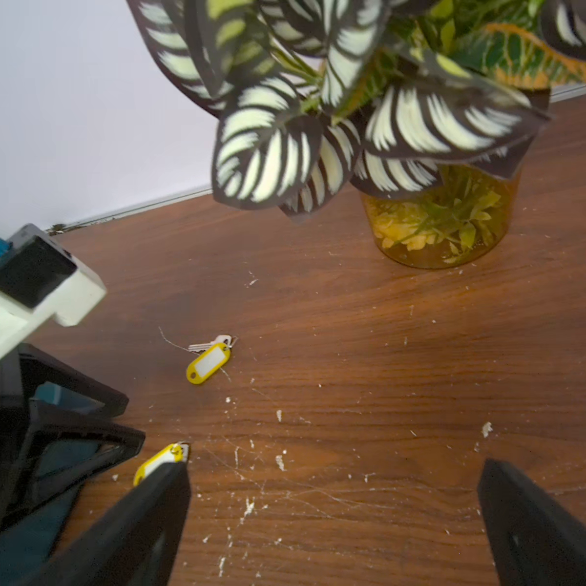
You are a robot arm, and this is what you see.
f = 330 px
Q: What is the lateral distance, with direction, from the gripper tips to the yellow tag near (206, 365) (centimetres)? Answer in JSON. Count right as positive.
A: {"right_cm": -12.7}
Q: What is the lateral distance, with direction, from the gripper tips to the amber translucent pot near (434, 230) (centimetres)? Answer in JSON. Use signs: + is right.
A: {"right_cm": 9.2}
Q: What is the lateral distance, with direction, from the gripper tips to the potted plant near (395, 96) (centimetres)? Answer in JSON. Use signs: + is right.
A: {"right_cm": 2.1}
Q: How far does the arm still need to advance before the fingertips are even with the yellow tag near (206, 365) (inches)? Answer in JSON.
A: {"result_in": 8.3}
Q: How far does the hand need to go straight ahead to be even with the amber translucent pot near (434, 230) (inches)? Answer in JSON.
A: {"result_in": 8.7}
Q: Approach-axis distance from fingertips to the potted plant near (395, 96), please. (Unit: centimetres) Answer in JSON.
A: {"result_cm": 7.6}
